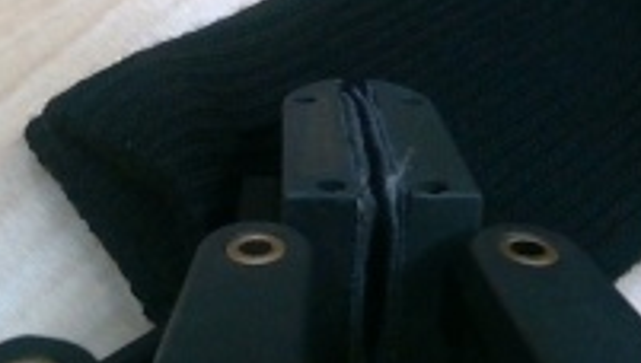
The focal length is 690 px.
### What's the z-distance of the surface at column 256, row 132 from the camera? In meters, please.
0.097

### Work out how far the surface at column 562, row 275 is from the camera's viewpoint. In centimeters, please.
7.1

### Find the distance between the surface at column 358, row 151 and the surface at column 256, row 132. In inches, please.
0.7

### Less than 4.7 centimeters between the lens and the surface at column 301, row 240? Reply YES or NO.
NO.

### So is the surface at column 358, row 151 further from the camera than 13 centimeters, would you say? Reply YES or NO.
NO.

